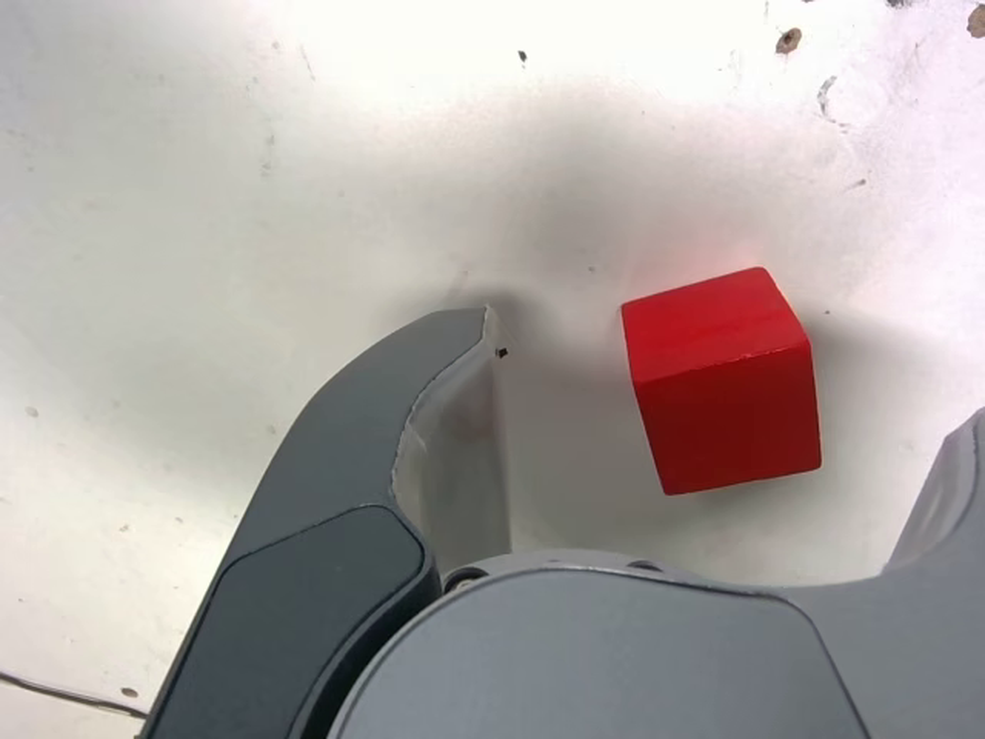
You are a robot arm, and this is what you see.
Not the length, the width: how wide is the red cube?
39 millimeters.
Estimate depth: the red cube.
141 millimeters.
